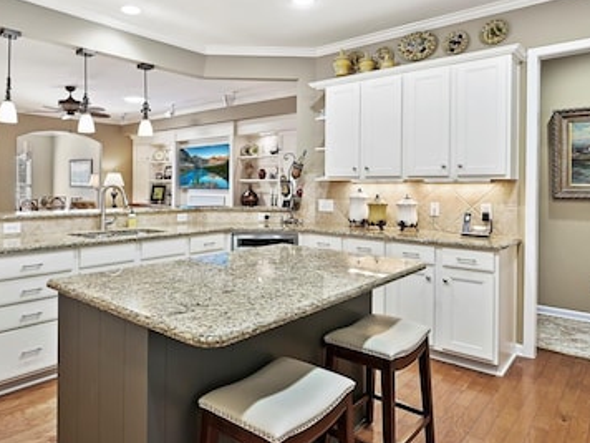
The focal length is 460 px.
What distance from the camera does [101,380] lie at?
58.5 inches

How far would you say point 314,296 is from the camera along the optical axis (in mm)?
1618

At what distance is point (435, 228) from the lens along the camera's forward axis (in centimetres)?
414

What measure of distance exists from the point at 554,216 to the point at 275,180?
12.7 feet

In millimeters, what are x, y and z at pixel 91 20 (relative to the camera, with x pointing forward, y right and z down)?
(3456, -1662, -1638)

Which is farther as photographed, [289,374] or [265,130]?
[265,130]

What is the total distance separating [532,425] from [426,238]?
53.1 inches

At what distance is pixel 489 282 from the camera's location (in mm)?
3320

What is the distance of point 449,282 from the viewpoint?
3.49m

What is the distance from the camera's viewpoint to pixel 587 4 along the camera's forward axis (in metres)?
3.44

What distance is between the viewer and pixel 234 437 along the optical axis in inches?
54.4

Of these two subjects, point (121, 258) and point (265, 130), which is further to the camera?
point (265, 130)

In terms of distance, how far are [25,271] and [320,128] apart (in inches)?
121

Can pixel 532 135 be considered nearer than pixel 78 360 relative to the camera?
No

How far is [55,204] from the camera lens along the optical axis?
8972 mm

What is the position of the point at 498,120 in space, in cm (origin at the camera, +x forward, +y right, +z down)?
(353, 143, -74)

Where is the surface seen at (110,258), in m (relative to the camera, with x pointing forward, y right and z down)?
(3.10, -1.32, 0.26)

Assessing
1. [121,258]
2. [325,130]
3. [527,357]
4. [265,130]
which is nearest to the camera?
[121,258]

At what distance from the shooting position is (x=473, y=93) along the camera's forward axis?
11.8ft

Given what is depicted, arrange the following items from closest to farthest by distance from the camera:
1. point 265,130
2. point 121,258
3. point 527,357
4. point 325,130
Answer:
point 121,258 → point 527,357 → point 325,130 → point 265,130

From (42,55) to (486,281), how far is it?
483 cm

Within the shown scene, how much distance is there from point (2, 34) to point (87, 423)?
2879 millimetres

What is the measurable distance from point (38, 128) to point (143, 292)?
27.6 ft
